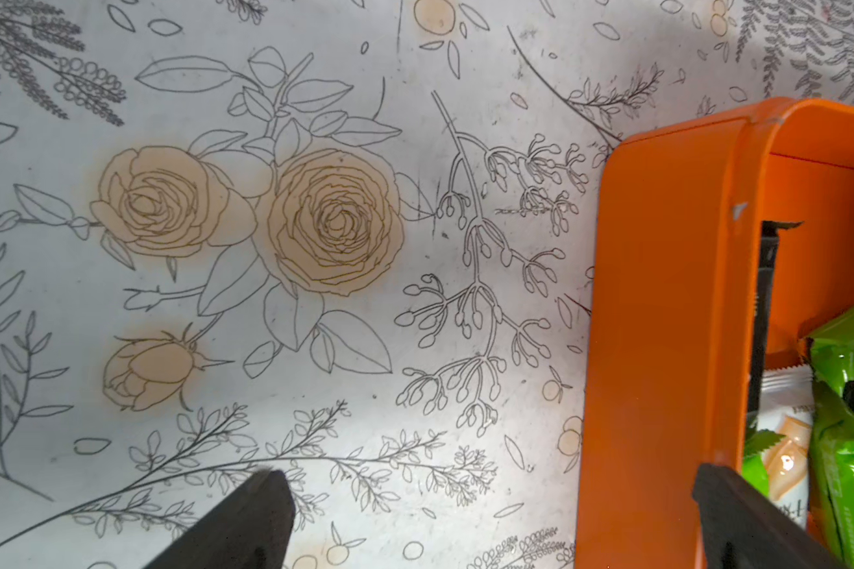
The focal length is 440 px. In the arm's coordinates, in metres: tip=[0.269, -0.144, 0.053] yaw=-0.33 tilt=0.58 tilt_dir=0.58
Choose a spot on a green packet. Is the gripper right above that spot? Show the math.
Green packet: pixel (850, 510)
Going straight down, the gripper lands at: (426, 404)
Error right in the picture: about 0.170 m
Error up in the picture: about -0.056 m
Picture right, in the arm's axes = (cos(yaw), sin(yaw)) = (cos(-0.33), sin(-0.33)) = (0.946, -0.324)
Picture up, in the arm's axes = (-sin(yaw), cos(yaw)) = (0.324, 0.946)
Move = error right * picture right + error up * picture up = 0.170 * (0.946, -0.324) + (-0.056) * (0.324, 0.946) = (0.143, -0.108) m
New position = tip + move = (0.269, -0.144) + (0.143, -0.108) = (0.412, -0.252) m
Distance to move = sqrt(0.143^2 + (-0.108)^2) = 0.179 m
Lined up (within 0.02 m)? 0.179 >= 0.02, so no
